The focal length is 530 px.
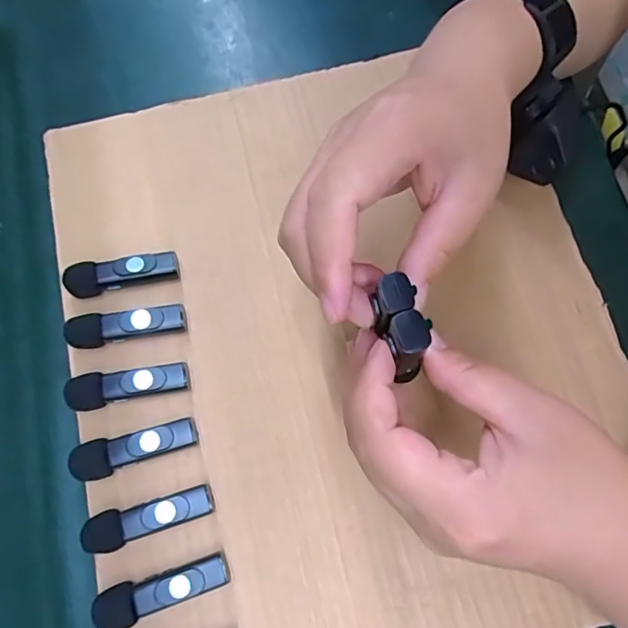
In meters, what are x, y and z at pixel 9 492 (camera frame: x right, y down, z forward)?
(-0.162, 0.095, 0.280)

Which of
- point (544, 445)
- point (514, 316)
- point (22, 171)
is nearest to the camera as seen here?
point (544, 445)

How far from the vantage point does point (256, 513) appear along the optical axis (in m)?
0.272

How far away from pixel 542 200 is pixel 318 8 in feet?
0.692

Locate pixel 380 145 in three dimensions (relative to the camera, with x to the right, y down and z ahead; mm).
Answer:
(23, -58, 186)

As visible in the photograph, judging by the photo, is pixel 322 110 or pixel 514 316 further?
pixel 322 110

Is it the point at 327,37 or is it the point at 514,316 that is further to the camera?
the point at 327,37

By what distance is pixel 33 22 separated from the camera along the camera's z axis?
0.384 m

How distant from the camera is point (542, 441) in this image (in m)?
0.183

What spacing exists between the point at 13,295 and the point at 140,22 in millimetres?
212

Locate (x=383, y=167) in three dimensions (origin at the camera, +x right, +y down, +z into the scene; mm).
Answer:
(24, -50, 186)

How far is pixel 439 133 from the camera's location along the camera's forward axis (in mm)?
201

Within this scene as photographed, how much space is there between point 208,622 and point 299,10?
0.389m

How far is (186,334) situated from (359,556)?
0.151 m

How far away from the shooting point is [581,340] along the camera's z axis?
0.298 metres

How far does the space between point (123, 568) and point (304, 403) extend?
4.88 inches

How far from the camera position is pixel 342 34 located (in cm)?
37.9

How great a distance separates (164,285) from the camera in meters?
0.312

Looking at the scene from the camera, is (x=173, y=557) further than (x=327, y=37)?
No

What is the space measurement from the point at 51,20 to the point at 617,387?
0.440 m

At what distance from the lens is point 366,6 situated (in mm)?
384

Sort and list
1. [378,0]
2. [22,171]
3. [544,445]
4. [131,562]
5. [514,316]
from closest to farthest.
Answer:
[544,445] < [131,562] < [514,316] < [22,171] < [378,0]

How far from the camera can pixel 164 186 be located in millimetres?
331
